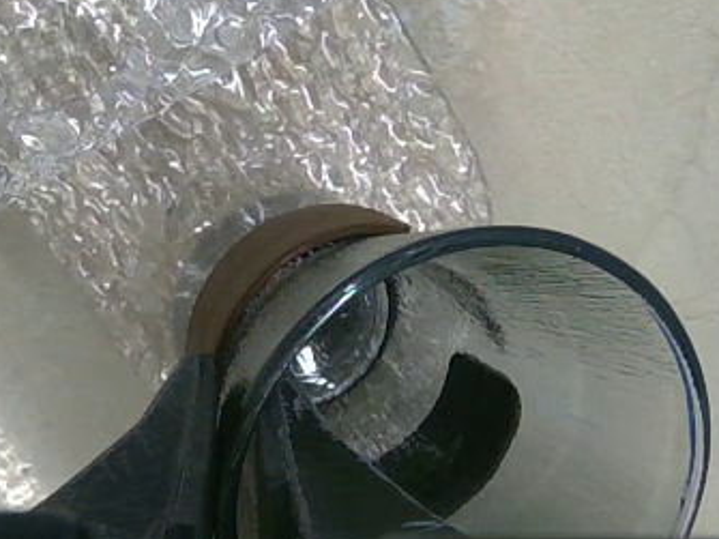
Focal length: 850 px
<question>camera to the spot at pixel (670, 164) distance pls
Answer in cm.</question>
<answer>The photo places the spot at pixel (670, 164) at a depth of 27.8 cm.</answer>
<question>What's the distance to the spot at pixel (307, 507) from the camera position in cm?</question>
<answer>The z-distance from the camera to the spot at pixel (307, 507) is 8.1 cm.</answer>
<question>What's the distance from my viewpoint to the spot at pixel (443, 132) in cm?</question>
<answer>The depth at the spot at pixel (443, 132) is 25.2 cm.</answer>
<question>i need the depth for the spot at pixel (209, 164)
Answer in cm.</question>
<answer>In camera coordinates, the spot at pixel (209, 164) has a depth of 23.2 cm.</answer>
<question>Say the depth of the spot at pixel (31, 263). Answer in cm.</question>
<answer>The depth at the spot at pixel (31, 263) is 22.1 cm.</answer>
<question>Compute the depth of the spot at pixel (260, 127) in camera coordinates. Answer in cm.</question>
<answer>The spot at pixel (260, 127) is at a depth of 23.5 cm.</answer>
